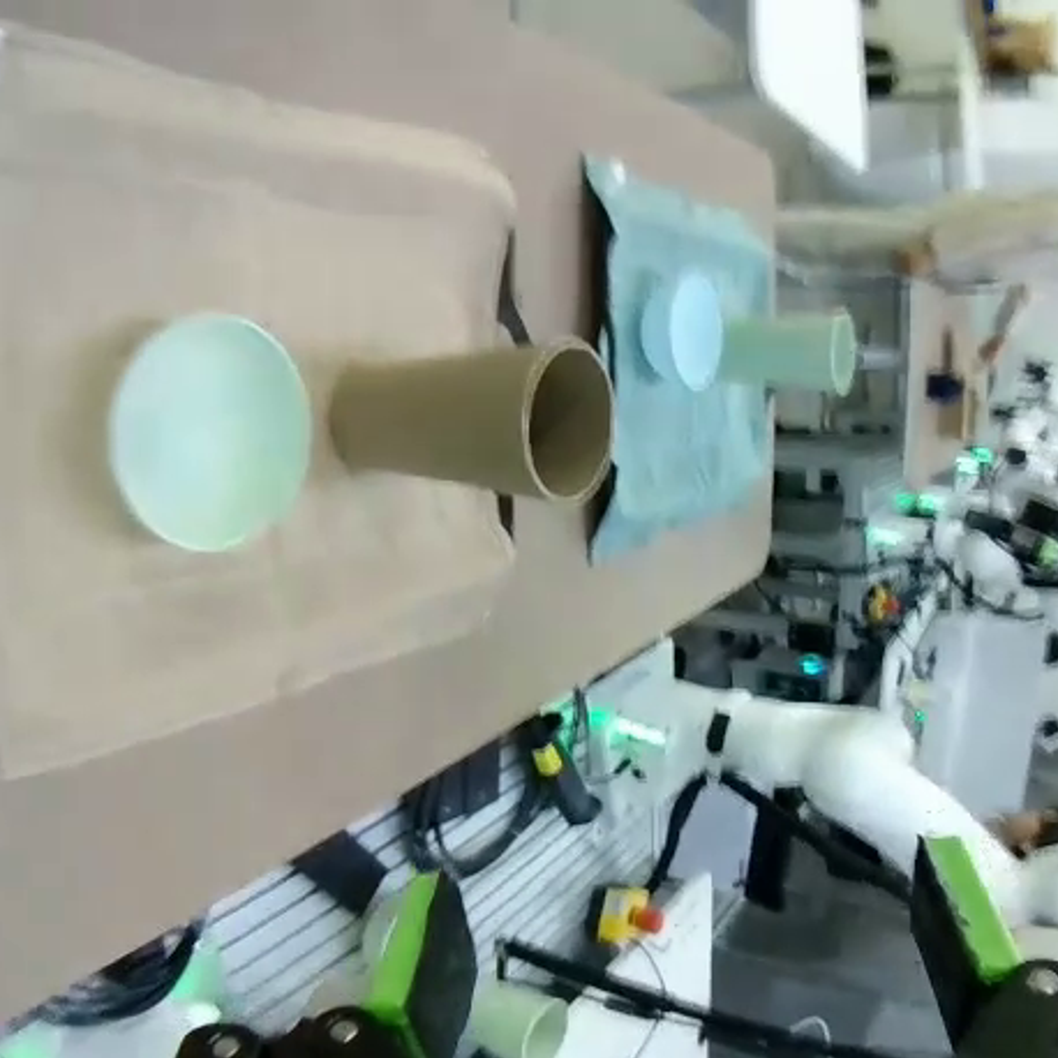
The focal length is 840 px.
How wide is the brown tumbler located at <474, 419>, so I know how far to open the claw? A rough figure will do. 8 cm
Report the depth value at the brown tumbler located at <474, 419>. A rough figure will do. 45 cm
